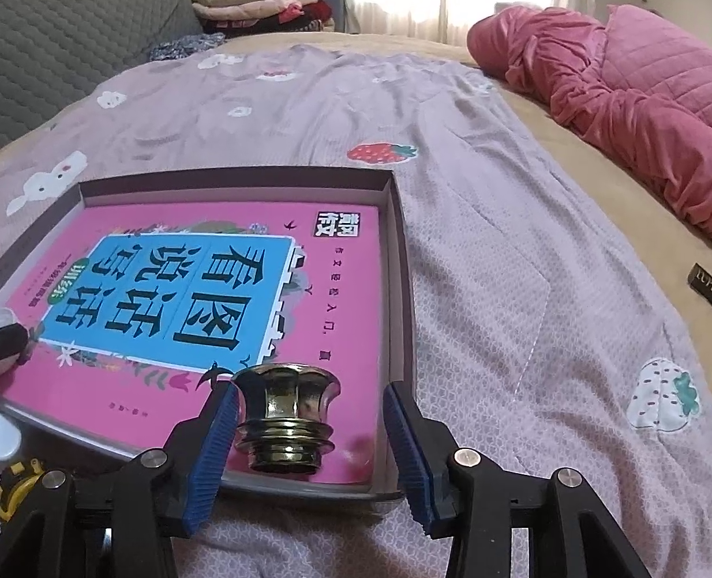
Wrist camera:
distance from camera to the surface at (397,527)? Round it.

about 12 centimetres

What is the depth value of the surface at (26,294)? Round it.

about 19 centimetres

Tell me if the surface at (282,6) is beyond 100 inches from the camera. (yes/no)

no

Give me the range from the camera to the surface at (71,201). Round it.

about 25 centimetres

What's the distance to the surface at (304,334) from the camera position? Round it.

about 18 centimetres

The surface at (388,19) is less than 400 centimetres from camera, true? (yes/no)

yes

